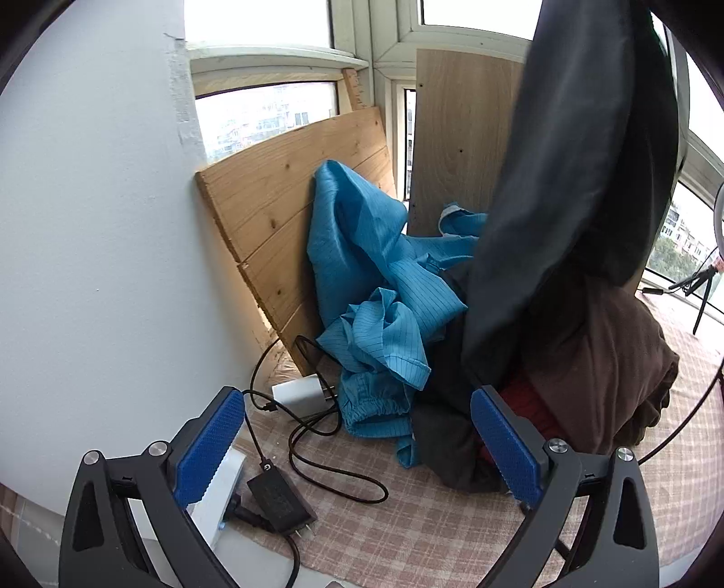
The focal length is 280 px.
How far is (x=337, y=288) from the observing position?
30.4 centimetres

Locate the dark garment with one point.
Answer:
(575, 172)

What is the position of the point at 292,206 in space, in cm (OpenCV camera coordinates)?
(-6.8, -10.3, 27.0)

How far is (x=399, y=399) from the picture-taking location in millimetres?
273

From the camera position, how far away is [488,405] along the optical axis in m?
0.09

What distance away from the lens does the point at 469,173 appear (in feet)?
1.38

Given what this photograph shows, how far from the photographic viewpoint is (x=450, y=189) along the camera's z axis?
0.45m

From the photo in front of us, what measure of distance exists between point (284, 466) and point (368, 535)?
115mm

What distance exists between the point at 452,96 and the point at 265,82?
306mm

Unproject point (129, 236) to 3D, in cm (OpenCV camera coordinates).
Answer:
(-14.8, -4.5, 13.0)

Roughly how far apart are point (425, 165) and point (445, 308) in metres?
0.32

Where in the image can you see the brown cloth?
[607, 362]

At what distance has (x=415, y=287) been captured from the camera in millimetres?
260

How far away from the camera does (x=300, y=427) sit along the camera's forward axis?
0.26 metres

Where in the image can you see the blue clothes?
(371, 281)

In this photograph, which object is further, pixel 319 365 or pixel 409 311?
pixel 319 365

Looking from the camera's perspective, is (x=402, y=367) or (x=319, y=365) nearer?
(x=402, y=367)

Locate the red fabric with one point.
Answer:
[525, 398]

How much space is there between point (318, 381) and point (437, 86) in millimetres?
491

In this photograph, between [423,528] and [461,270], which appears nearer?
[423,528]

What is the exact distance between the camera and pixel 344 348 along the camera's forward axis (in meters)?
0.29
